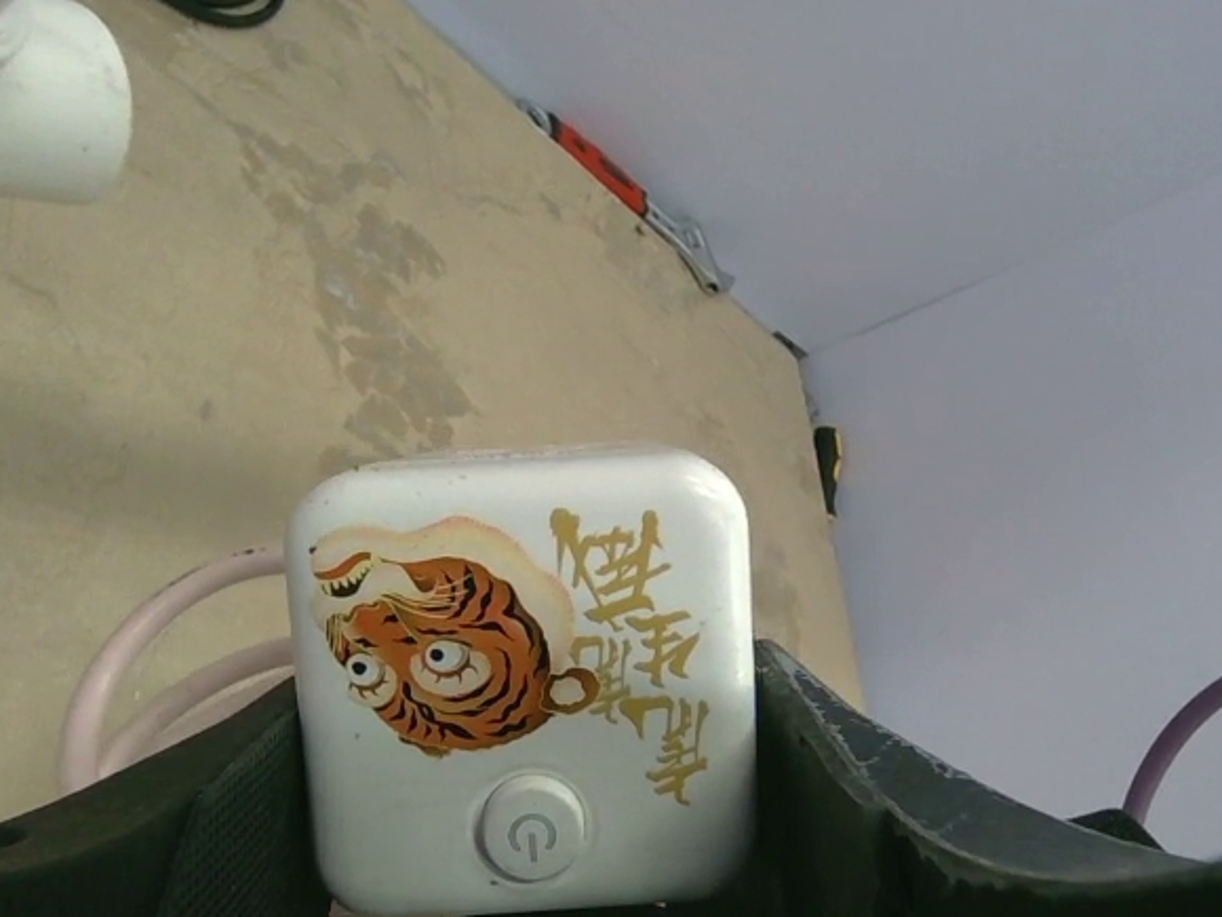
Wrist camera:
the white cube socket seen at [521, 597] - width - 0.053 meters
